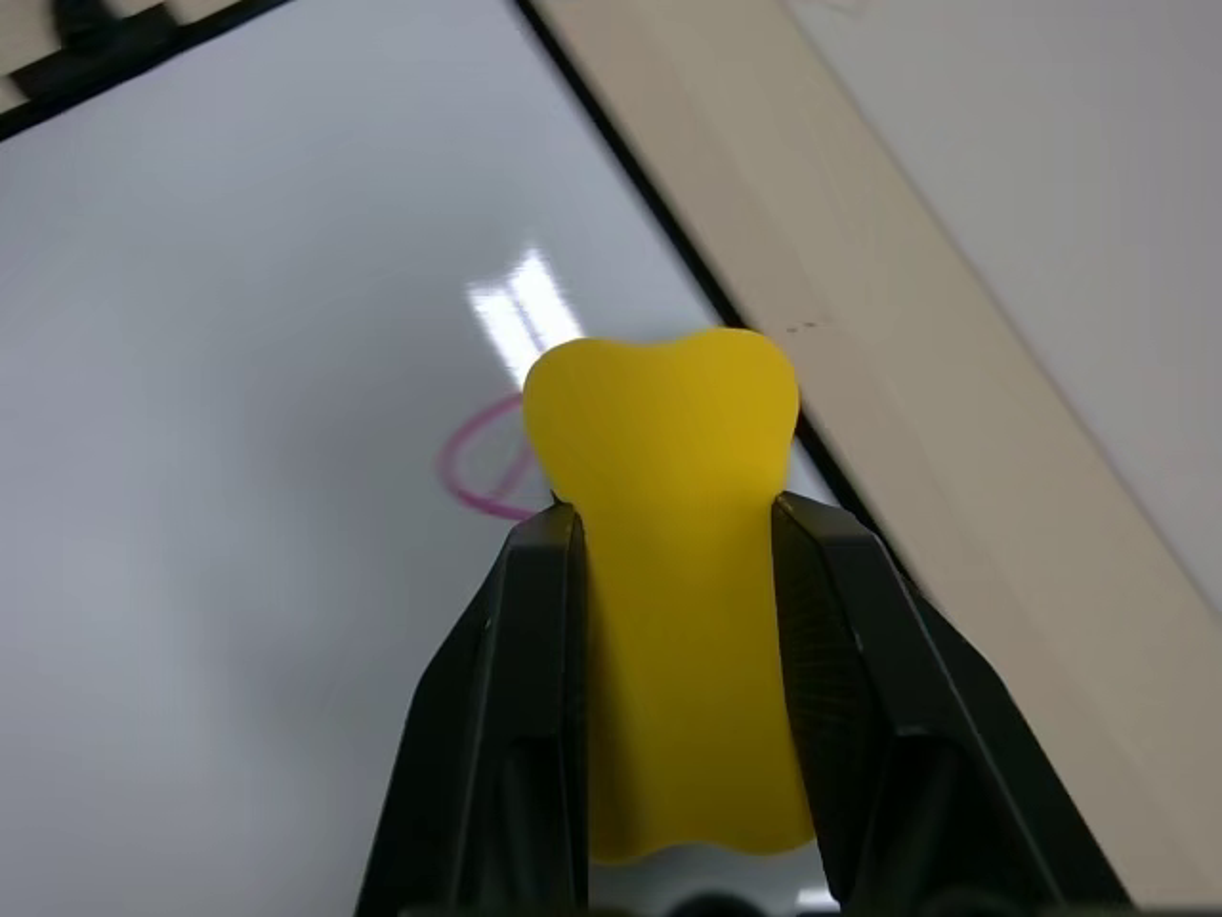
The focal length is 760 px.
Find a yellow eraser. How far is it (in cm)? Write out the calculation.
Location: (673, 572)
Edges: (657, 343), (684, 845)
Apparent span = sqrt((684 - 657)**2 + (845 - 343)**2) = 503 px
True span ~ 6.1 cm
Depth = focal length * true span / apparent span = 760 * 6.1 / 503 = 9.2 cm
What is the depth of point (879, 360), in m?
0.133
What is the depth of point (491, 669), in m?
0.064
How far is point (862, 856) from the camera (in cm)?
6.7
